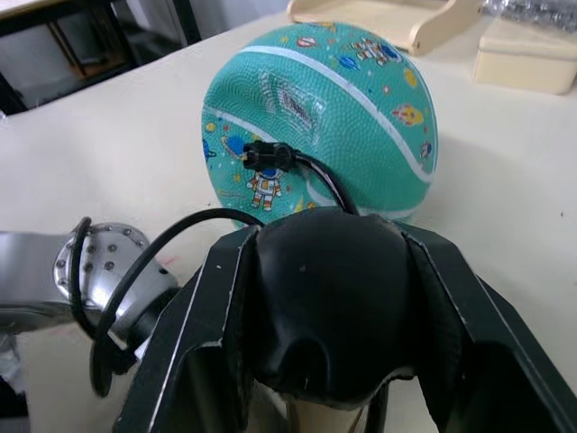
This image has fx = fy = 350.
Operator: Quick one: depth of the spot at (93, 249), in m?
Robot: 0.225 meters
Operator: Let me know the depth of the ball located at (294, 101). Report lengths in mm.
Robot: 214 millimeters
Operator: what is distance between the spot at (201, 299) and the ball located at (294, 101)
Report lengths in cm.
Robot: 17.3 centimeters
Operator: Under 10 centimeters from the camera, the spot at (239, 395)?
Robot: Yep
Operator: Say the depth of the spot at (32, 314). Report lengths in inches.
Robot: 8.6 inches
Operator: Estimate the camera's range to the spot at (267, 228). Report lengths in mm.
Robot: 84 millimeters
